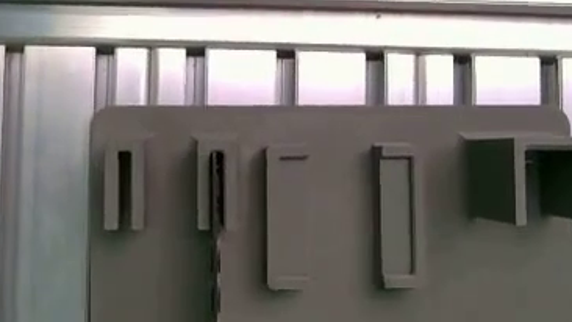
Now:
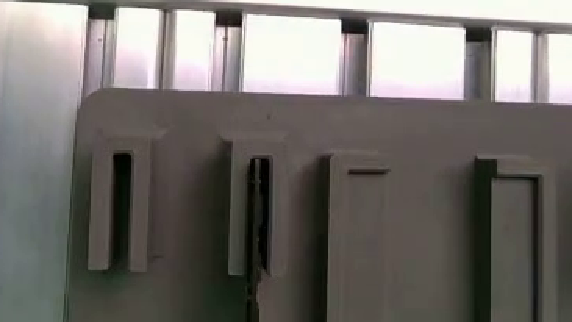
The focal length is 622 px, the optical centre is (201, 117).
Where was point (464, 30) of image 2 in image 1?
[365, 54]
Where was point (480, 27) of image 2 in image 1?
[376, 51]
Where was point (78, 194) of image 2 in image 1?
[94, 180]
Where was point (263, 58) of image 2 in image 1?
[221, 78]
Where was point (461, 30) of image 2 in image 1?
[362, 54]
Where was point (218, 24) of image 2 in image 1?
[188, 55]
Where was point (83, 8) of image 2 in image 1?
[92, 49]
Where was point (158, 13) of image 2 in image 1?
[146, 50]
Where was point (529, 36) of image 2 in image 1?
[411, 57]
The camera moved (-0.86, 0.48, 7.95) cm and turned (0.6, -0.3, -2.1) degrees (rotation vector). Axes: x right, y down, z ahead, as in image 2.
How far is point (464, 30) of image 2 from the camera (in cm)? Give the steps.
Match in image 1: (365, 54)
Lens distortion: small
Corrected for the turn = (365, 54) rotated by (-0.6, 0.3, 2.1) degrees = (370, 67)
Shift in x = 370 - 464 = -94 px
Pixels from centre = 370 - 201 = 169 px
Depth = (focal length · move right - pixels from centre · move ahead) / shift = (622 · (-0.86) - 169 · 7.95) / (-94) = (-534.92 - 1343.55) / (-94) = -1878.47 / (-94) = 20.0 cm
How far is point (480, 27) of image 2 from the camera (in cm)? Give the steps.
Match in image 1: (376, 51)
Lens distortion: small
Corrected for the turn = (376, 51) rotated by (-0.6, 0.3, 2.1) degrees = (382, 64)
Shift in x = 382 - 480 = -98 px
Pixels from centre = 382 - 201 = 181 px
Depth = (focal length · move right - pixels from centre · move ahead) / shift = (622 · (-0.86) - 181 · 7.95) / (-98) = (-534.92 - 1438.95) / (-98) = -1973.87 / (-98) = 20.1 cm
